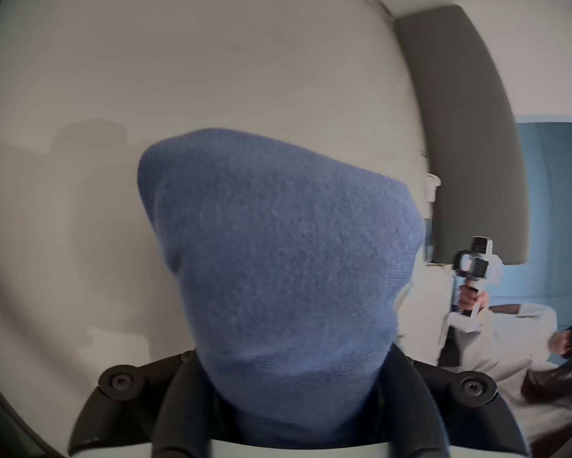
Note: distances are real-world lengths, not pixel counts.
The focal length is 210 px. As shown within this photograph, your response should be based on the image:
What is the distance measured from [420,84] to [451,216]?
70.7 centimetres

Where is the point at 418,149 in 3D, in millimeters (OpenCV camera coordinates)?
(514, -303, 667)

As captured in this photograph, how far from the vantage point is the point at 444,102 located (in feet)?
2.29

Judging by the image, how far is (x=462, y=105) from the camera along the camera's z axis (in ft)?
2.08

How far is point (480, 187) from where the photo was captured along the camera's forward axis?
65.0cm

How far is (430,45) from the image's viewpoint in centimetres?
65.7

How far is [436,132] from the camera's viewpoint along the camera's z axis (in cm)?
76.6

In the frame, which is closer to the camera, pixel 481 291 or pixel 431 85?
pixel 481 291

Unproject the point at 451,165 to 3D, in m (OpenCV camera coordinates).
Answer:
(0.760, -0.278, 0.741)

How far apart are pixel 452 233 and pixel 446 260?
13.4cm

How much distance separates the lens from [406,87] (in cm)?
63.1

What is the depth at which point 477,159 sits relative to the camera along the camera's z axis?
64.2 cm

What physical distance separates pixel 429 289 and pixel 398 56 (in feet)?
3.44

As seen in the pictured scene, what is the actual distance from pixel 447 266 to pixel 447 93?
35.58 inches

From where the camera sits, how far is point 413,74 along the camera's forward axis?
0.78 metres

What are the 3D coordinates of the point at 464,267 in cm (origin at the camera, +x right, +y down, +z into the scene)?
(33.9, 8.4, 30.4)

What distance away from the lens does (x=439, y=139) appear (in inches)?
29.97

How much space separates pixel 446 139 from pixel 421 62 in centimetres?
48.4

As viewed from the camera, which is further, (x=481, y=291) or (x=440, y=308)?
(x=440, y=308)

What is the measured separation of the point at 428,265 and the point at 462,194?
1.223 feet
